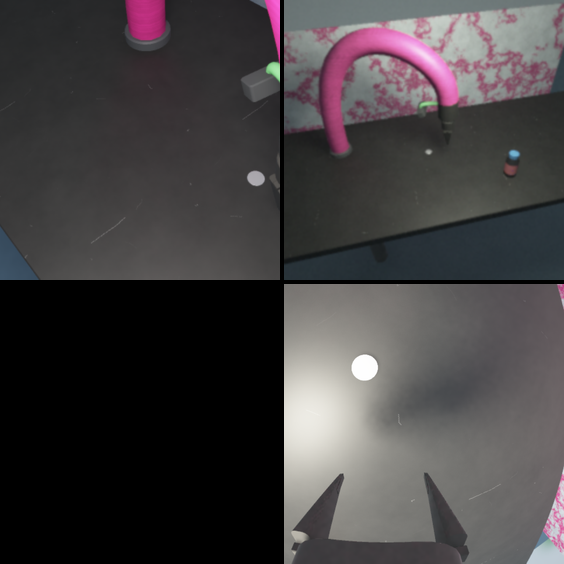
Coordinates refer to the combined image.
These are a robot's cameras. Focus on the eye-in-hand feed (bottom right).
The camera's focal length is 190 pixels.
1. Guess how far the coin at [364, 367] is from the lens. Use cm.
I'd say 16.5cm.
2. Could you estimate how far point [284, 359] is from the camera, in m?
Around 0.138m.
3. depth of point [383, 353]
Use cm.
Looks like 16.7cm.
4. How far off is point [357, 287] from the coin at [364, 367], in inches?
Straight line: 3.2in.
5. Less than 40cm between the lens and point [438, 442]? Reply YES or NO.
YES
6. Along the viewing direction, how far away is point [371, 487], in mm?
It's roughly 215mm from the lens.
